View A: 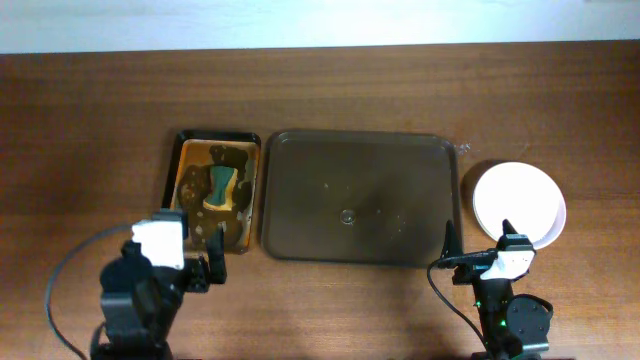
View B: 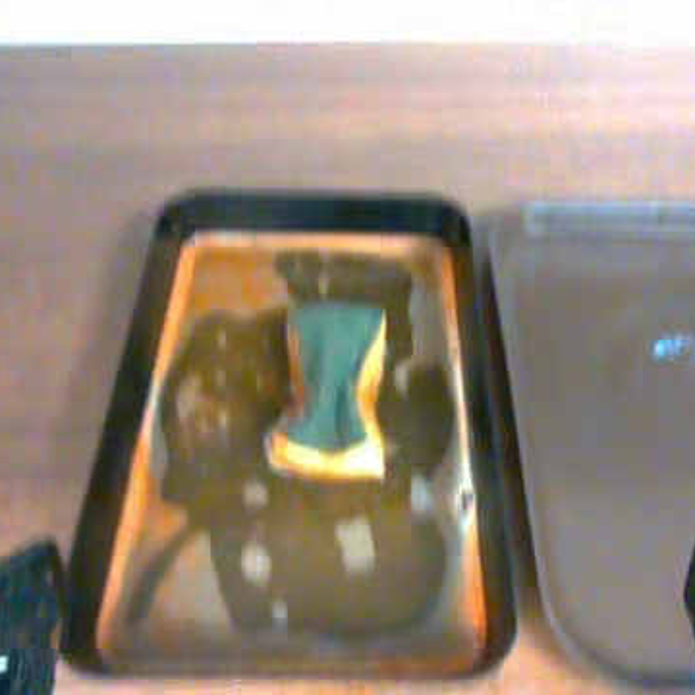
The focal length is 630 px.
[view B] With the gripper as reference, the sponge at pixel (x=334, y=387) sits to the left.
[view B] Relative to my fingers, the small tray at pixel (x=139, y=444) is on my left.
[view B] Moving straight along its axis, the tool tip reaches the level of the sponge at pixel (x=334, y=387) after 214mm.
